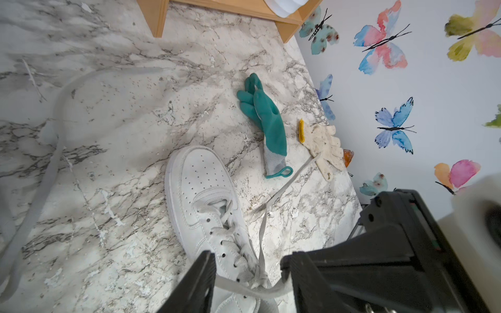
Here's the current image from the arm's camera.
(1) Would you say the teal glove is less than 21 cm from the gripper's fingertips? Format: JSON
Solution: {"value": false}
